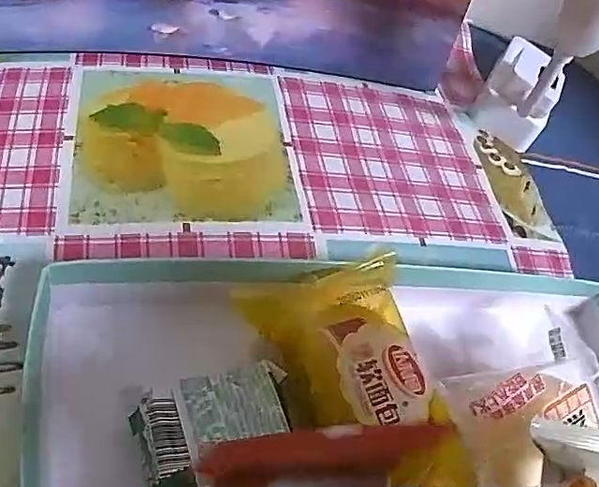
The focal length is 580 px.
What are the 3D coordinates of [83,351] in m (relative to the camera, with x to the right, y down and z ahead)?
(-0.087, 0.041, 0.216)

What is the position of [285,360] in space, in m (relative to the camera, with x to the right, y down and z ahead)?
(-0.005, 0.044, 0.215)

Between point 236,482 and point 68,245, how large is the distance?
0.17 m

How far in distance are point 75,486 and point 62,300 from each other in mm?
74

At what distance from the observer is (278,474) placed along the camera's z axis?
0.10 metres

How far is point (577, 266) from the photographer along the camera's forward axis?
34.1 cm

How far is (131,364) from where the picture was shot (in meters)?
0.22

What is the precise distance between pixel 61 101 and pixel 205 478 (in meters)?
0.26

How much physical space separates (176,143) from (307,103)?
90mm

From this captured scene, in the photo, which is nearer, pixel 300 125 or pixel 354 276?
pixel 354 276

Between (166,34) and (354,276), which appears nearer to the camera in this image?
(354,276)

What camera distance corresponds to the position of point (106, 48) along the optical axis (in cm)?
32.2

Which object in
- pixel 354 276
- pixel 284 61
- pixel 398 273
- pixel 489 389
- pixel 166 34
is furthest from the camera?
pixel 284 61

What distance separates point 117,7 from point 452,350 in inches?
10.48

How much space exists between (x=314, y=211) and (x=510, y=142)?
0.590 ft

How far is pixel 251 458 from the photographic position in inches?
4.12

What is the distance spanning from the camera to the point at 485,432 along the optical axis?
0.20 meters

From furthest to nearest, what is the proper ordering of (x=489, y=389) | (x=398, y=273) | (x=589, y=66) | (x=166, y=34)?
(x=589, y=66) > (x=166, y=34) > (x=398, y=273) > (x=489, y=389)

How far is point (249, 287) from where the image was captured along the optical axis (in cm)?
23.6

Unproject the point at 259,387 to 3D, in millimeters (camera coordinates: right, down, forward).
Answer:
(-14, 52, 203)

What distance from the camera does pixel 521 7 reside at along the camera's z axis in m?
0.48

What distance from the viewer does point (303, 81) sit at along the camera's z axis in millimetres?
358

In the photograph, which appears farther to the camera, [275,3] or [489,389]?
[275,3]
